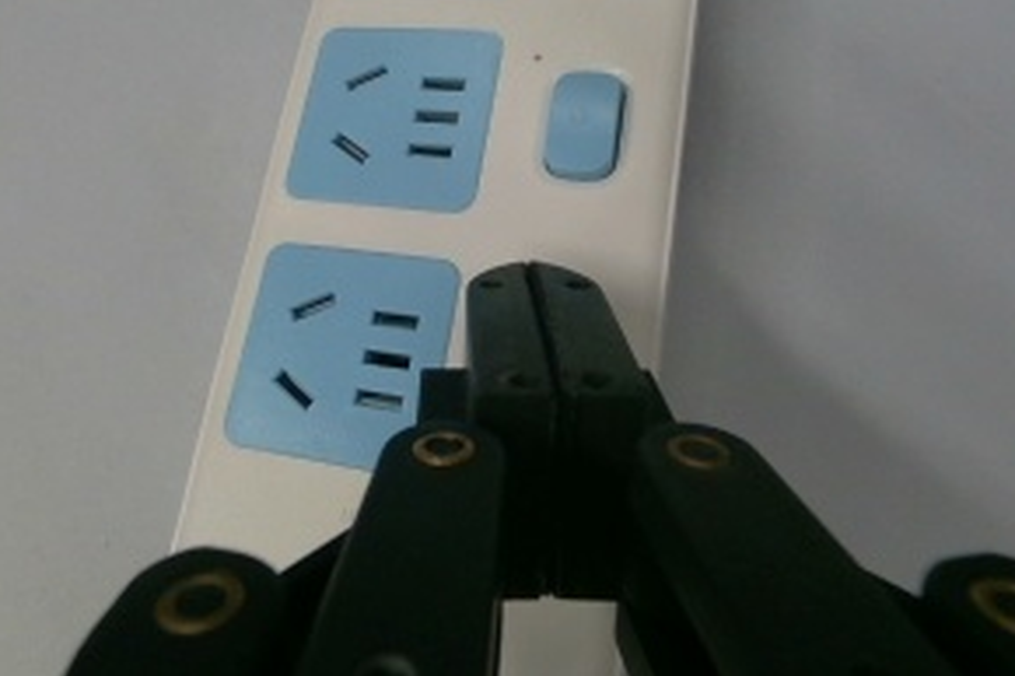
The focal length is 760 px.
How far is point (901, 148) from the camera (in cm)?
13.9
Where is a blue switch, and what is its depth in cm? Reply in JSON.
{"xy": [582, 141], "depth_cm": 12.1}
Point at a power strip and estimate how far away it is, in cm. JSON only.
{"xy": [481, 152], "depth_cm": 12.6}
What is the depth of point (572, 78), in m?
0.125
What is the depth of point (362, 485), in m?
0.113
